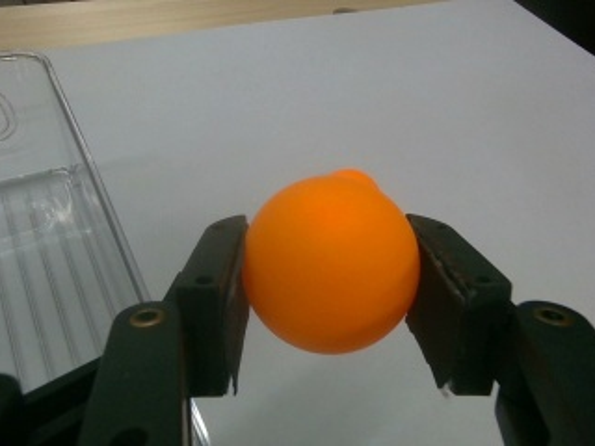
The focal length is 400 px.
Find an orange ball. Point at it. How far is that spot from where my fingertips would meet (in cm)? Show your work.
Where the fingertips would meet: at (323, 246), depth ~ 11.2 cm
Orange ball: at (331, 262), depth ~ 6.9 cm
Ahead = object depth - fingertip depth = 6.9 - 11.2 = -4.3 cm
Right of the fingertips ~ -0.3 cm
Down from the fingertips ~ 0.0 cm
Total distance = sqrt(ahead**2 + right**2 + down**2) = sqrt((-4.3)**2 + (-0.3)**2 + 0.0**2) = 4.3 cm
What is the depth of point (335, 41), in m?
0.37
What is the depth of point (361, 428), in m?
0.18
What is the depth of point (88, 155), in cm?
23.6
